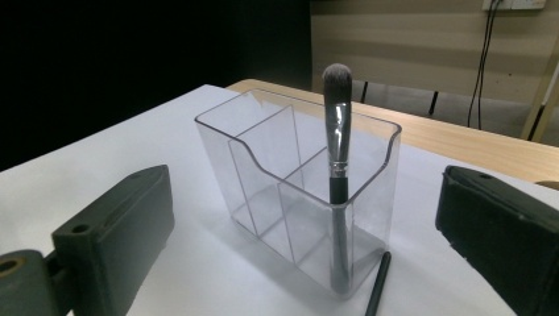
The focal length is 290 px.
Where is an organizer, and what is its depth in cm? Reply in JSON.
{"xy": [263, 131], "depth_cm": 19.7}
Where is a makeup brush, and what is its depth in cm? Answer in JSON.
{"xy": [336, 75], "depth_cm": 17.0}
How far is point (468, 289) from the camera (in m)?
0.174
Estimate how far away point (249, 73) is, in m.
1.099
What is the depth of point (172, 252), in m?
0.235
